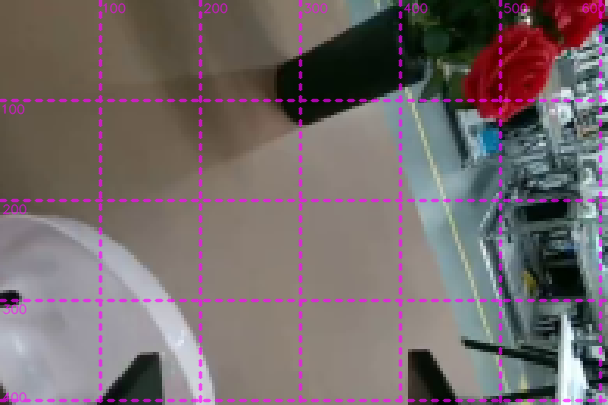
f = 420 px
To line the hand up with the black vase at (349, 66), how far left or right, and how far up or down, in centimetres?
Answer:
5.2 centimeters right and 18.5 centimeters up in the gripper's own frame.
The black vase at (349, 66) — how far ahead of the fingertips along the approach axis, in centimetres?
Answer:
Something like 38.2 centimeters.
